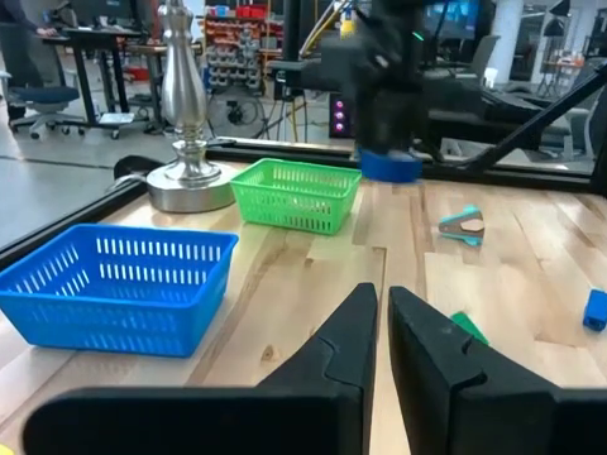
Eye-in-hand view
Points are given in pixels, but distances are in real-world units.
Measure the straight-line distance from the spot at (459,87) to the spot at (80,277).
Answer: Around 14.9 inches.
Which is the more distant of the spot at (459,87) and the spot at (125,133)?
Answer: The spot at (125,133).
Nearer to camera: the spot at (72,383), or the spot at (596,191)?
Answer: The spot at (72,383).
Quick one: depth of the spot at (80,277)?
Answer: Around 15.4 inches.
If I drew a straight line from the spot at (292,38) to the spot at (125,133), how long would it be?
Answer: Around 123.9 inches.
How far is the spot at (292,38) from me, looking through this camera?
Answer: Around 48.5 inches.
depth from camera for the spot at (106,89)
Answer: Around 150.1 inches.
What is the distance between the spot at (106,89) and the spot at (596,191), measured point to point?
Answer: Around 158.2 inches.
